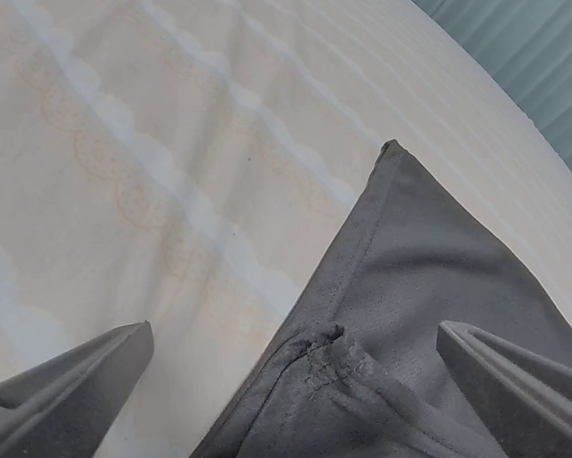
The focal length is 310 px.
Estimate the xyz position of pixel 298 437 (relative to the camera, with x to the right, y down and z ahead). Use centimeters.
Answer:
(0.4, 7.4, 10.2)

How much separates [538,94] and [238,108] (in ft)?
5.317

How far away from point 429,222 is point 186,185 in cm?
15.6

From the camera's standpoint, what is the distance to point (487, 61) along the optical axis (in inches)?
45.25

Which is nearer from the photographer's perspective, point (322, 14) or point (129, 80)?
point (129, 80)

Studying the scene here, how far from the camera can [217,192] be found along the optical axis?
136 mm

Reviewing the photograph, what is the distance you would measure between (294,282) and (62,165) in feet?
0.348

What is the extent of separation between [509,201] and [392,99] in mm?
194

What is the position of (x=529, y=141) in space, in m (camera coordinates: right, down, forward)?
(0.619, -0.203, 0.639)

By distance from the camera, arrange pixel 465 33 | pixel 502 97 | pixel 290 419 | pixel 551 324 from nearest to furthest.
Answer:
pixel 290 419 < pixel 551 324 < pixel 502 97 < pixel 465 33

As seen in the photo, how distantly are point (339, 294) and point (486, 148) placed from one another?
0.373 metres

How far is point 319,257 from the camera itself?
148mm

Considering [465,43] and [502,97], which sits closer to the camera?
[502,97]

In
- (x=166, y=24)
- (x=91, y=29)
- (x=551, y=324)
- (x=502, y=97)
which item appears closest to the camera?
(x=91, y=29)

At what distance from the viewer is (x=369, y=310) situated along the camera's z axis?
14.4cm

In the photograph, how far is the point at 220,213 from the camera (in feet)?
0.435

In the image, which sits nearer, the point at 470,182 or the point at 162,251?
the point at 162,251

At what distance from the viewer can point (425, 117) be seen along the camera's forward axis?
1.004 feet

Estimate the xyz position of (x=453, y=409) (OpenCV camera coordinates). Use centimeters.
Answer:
(8.4, 9.5, 13.9)

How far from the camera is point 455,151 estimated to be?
0.305 metres

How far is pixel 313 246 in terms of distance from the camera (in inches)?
5.90

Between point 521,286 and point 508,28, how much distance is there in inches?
57.10

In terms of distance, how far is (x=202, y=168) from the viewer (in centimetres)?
13.8
